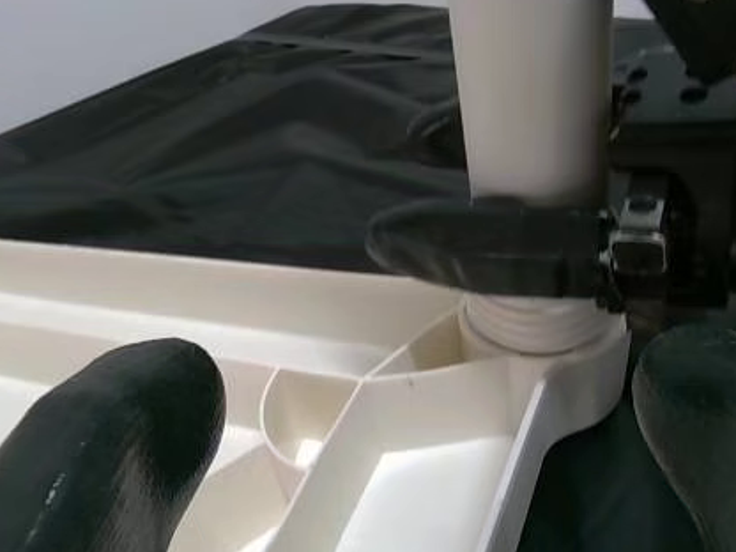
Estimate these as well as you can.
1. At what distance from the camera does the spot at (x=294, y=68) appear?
59.4 centimetres
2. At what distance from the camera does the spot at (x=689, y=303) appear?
16.3 centimetres
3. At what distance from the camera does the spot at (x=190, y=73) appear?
62.7 centimetres
